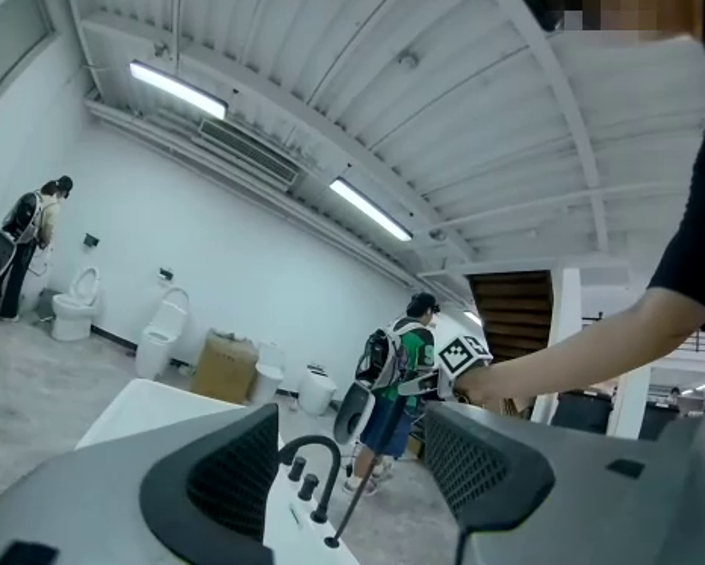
depth of pixel (167, 361) (cm)	206
closer to viewer pixel (156, 184) vs pixel (528, 285)	pixel (156, 184)
distance from camera to pixel (294, 340) (cm)	332
pixel (298, 490) camera range (cm)	59
closest to lens, pixel (478, 303) or pixel (204, 324)	pixel (204, 324)
est. distance pixel (167, 361) to pixel (204, 324) (cm)	71
